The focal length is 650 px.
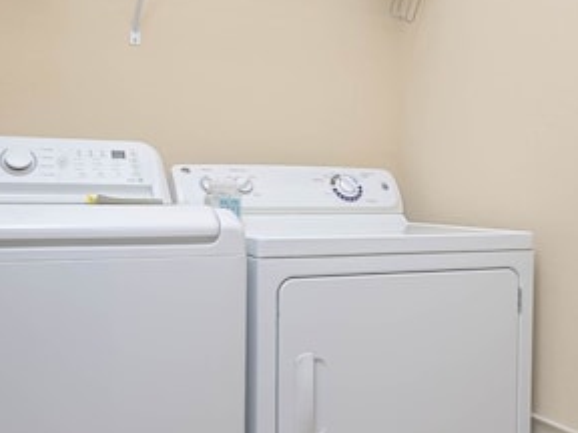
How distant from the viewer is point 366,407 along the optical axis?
1.35m

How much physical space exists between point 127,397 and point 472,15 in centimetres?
131

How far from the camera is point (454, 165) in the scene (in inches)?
72.9

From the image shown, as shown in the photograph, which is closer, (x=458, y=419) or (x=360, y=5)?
(x=458, y=419)

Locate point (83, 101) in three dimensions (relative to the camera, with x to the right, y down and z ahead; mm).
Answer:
(-577, -326, 1786)

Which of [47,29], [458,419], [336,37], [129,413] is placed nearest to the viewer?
[129,413]

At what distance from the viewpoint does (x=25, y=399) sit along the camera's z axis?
1108 millimetres

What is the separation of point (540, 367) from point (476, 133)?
0.61 metres

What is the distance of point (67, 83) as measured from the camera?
177cm

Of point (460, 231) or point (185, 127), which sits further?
point (185, 127)

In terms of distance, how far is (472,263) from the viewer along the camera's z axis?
1443mm

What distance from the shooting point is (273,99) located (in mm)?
1991

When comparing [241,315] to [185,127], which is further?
[185,127]

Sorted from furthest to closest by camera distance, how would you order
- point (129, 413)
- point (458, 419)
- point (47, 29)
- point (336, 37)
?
point (336, 37) → point (47, 29) → point (458, 419) → point (129, 413)

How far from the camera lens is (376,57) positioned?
2.12 meters

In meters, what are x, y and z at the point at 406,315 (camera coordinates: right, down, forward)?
(0.24, 0.20, 1.37)

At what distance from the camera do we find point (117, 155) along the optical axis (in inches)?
62.6

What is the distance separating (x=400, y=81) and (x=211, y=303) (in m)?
1.23

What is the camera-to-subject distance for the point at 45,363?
1.11m

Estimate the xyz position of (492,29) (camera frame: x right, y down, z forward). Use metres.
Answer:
(0.54, -0.50, 1.66)

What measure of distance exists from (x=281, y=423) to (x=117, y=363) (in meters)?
0.34

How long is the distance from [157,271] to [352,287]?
1.30 ft

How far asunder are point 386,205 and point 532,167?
0.48 meters
